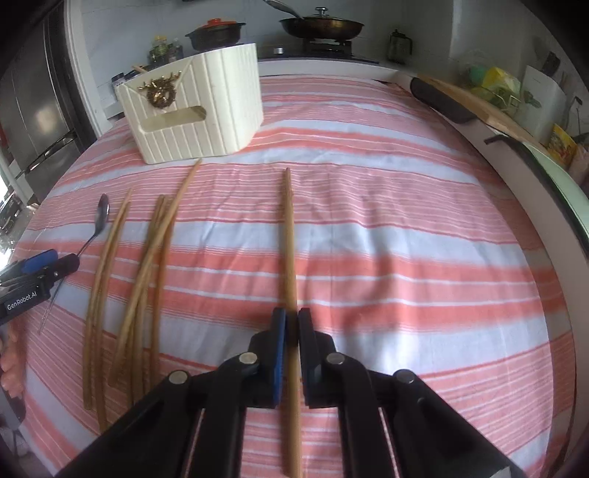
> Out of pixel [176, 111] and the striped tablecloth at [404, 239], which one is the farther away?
Pixel [176, 111].
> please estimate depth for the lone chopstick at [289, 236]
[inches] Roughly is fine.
6 inches.
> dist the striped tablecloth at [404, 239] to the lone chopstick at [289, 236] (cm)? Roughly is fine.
9 centimeters.
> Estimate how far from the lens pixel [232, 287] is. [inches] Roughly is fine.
5 inches.
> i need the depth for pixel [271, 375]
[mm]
72 millimeters.
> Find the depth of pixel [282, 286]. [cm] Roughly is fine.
14 centimeters.
